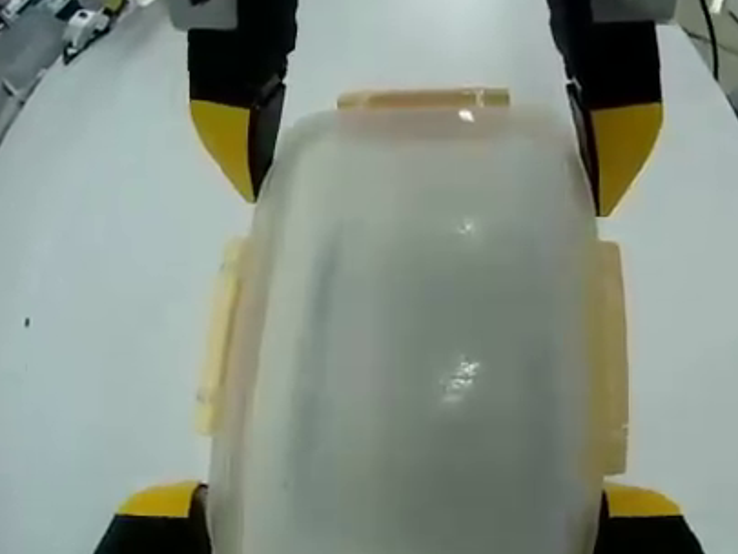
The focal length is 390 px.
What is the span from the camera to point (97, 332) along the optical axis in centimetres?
22.4

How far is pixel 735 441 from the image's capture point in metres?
0.106

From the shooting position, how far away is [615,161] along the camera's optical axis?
84 mm

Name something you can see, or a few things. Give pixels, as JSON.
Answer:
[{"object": "clear container", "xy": [416, 396]}, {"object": "white table", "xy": [61, 305]}]

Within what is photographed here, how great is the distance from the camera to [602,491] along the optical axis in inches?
3.10

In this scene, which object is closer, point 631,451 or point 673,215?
point 631,451

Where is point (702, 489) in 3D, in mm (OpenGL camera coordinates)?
(148, -94, -105)

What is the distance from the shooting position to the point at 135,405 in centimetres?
19.4

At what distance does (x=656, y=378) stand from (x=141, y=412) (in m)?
0.273

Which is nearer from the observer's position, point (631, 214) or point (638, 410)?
point (638, 410)

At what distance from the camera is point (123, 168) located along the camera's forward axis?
0.288 meters

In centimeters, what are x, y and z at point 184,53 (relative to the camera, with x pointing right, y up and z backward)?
(-21.4, 25.3, -34.8)

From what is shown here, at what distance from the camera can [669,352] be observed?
0.134m

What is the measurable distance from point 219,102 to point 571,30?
89 mm

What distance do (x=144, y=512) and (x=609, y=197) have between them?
0.488 ft

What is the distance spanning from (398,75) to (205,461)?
0.260m

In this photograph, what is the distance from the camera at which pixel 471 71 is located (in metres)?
0.224
